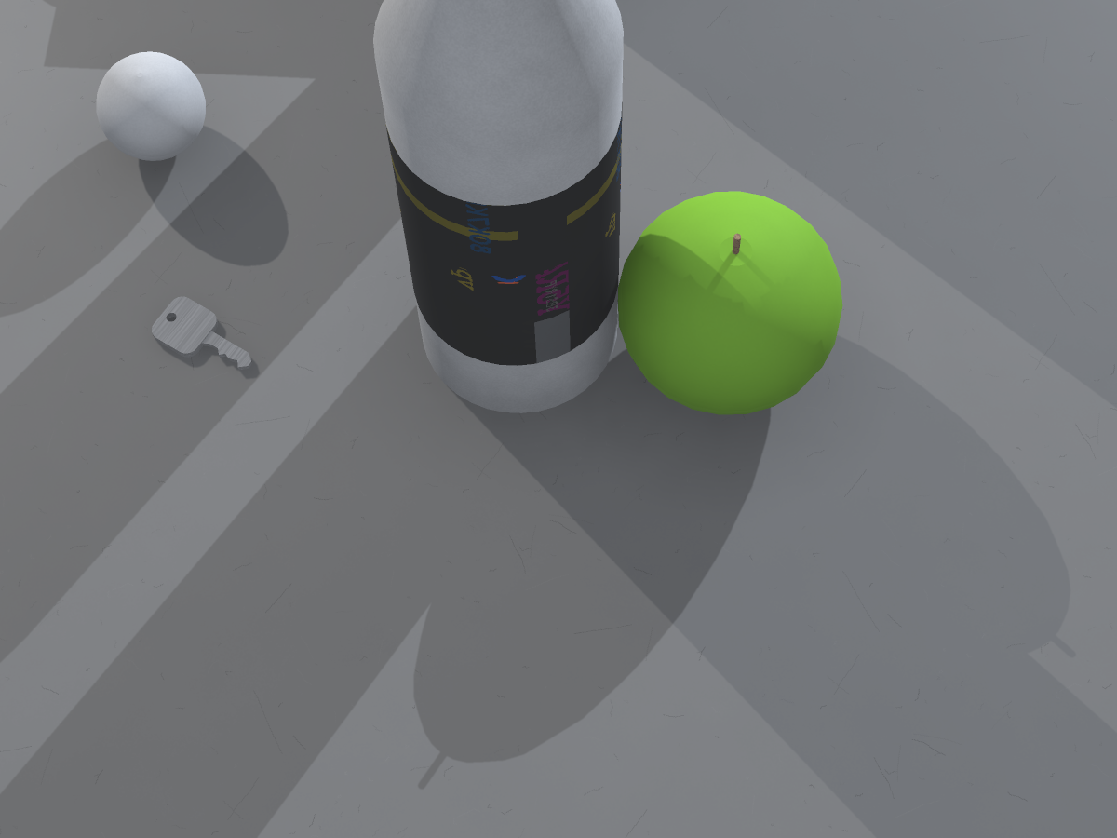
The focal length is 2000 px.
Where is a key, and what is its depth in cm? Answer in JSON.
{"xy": [195, 332], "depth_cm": 77.3}
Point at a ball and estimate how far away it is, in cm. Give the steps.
Position in the image: (151, 106)
Edges: (111, 67), (189, 144)
Size in pixels = √((189 − 111)² + (144 − 67)²) = 110 px
True size ≈ 4.2 cm
Distance = focal length × true size ÷ size in pixels = 2000 × 4.2 ÷ 110 = 76.4 cm
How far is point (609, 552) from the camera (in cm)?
73.5
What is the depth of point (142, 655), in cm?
72.1
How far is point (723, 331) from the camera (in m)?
0.697
